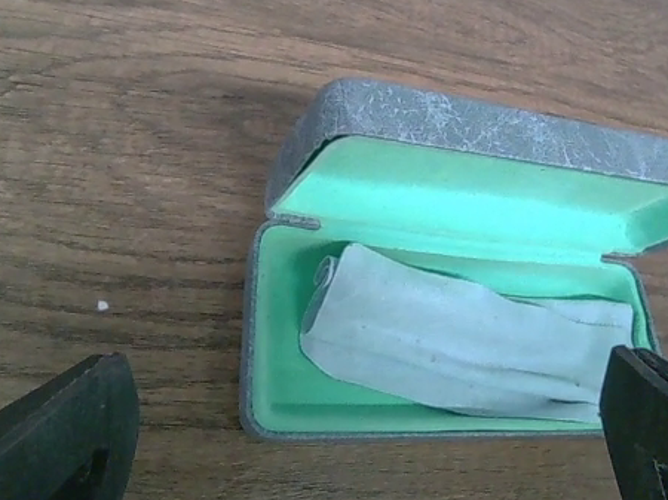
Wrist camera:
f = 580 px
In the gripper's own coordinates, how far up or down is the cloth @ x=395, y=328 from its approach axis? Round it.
down by 2 in
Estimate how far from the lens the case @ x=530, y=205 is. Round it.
9 in
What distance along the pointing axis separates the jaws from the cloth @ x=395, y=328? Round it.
3 in
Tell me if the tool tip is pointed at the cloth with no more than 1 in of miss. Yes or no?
no
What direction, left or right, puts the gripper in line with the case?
right
